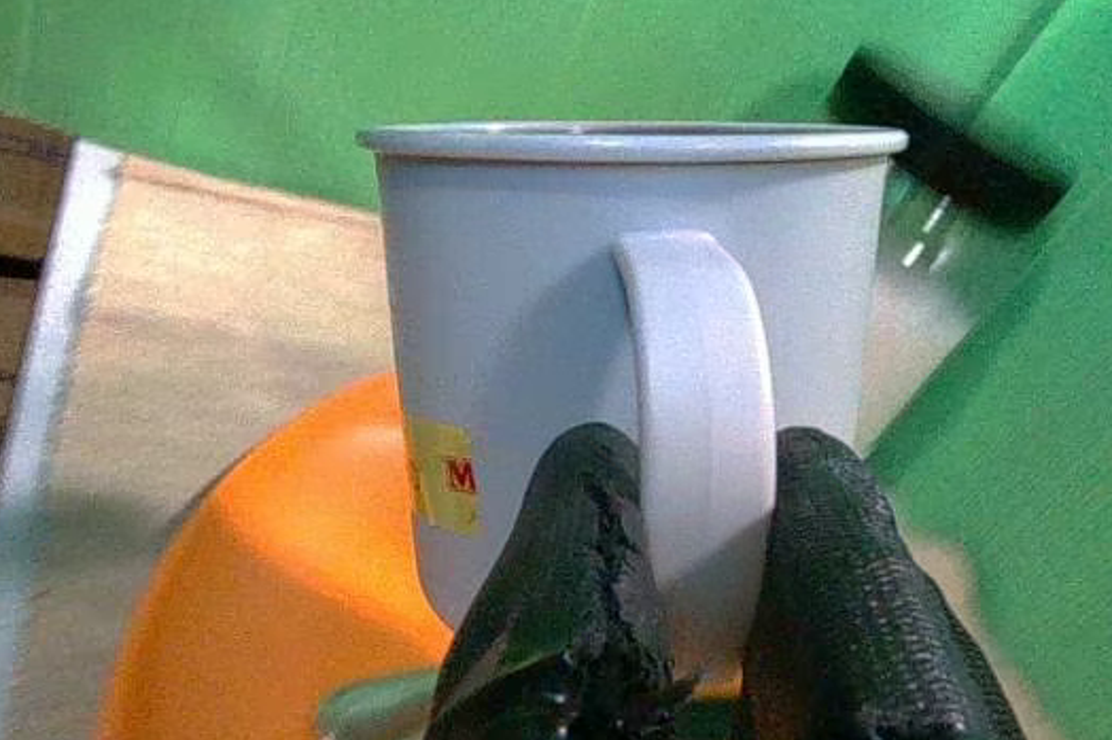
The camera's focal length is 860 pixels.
<question>Discarding the one that sits lower in the picture, which of the handle or the mug is kept?
A: the mug B: the handle</question>
<answer>A</answer>
<question>If objects were handed over in order from the top of the image to the bottom, which of the handle or the mug would be handed over last?
A: the mug B: the handle</question>
<answer>B</answer>
